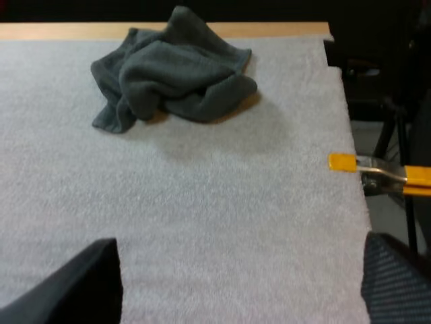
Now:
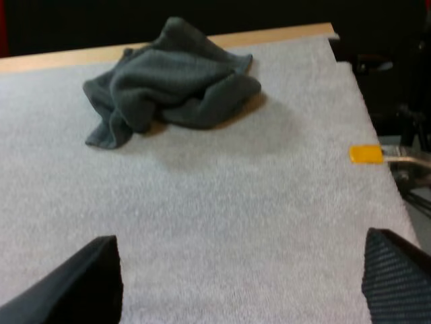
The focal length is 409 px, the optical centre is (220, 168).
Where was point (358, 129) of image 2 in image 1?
[339, 137]
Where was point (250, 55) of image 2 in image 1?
[250, 50]
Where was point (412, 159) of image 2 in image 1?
[381, 170]
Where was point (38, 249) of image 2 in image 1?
[50, 223]
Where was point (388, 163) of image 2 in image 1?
[360, 172]
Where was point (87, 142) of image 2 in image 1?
[94, 124]
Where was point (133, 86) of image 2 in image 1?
[141, 79]
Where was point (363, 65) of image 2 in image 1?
[352, 70]
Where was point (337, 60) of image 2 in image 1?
[328, 64]
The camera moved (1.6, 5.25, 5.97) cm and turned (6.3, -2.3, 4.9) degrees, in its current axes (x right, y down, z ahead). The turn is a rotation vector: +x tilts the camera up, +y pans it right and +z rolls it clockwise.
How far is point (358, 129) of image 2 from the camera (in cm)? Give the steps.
Match in image 1: (339, 137)
Lens distortion: small
Without the rotation = (339, 137) rotated by (-6.3, 2.3, -4.9) degrees = (355, 171)
Disparity in y = 171 - 129 = 42 px
Pixels from centre = 171 - 168 = 3 px
Depth = (focal length * move down - pixels from centre * move ahead) / disparity = (409 * 5.25 - 3 * 5.97) / 42 = (2147.25 - 17.91) / 42 = 2129.34 / 42 = 50.7 cm
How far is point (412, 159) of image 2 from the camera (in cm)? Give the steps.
Match in image 1: (381, 170)
Lens distortion: small
Without the rotation = (381, 170) rotated by (-6.3, 2.3, -4.9) degrees = (403, 201)
Disparity in y = 201 - 159 = 42 px
Pixels from centre = 201 - 168 = 33 px
Depth = (focal length * move down - pixels from centre * move ahead) / disparity = (409 * 5.25 - 33 * 5.97) / 42 = (2147.25 - 197.01) / 42 = 1950.24 / 42 = 46.4 cm
